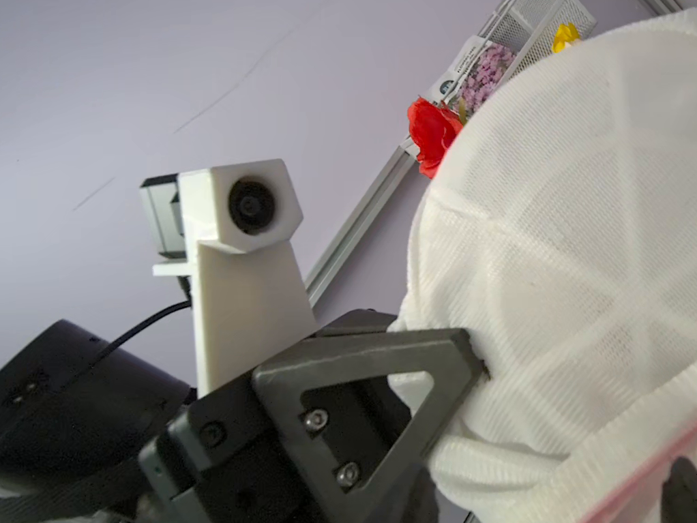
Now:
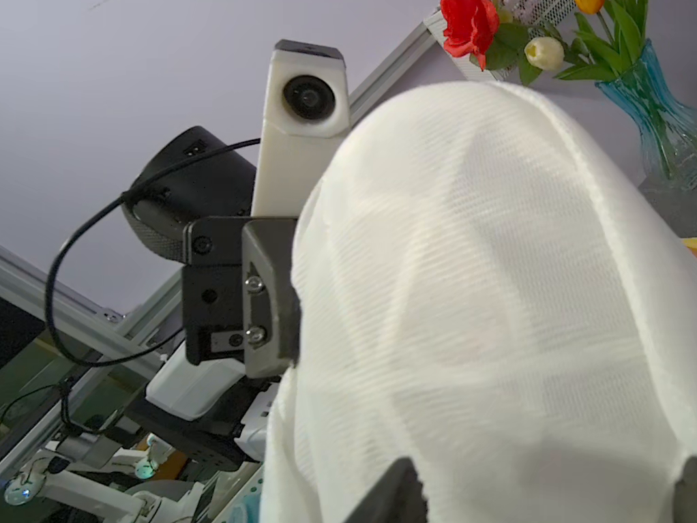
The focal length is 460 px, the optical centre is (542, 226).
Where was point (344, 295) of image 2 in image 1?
moved
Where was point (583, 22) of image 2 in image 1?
hidden
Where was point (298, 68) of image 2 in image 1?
moved
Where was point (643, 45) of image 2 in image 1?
hidden
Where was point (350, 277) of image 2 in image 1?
moved
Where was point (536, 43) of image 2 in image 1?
hidden
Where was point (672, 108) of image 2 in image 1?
hidden
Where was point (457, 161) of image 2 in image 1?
moved
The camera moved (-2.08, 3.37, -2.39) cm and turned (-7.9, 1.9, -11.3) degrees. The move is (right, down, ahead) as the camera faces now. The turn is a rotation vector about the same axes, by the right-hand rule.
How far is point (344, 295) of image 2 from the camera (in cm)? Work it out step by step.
In image 1: it moved, so can't triangulate
Depth by eye ≈ 12.5 cm
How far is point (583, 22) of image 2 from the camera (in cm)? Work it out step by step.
In image 1: hidden, so can't triangulate
Depth by eye ≈ 53.9 cm
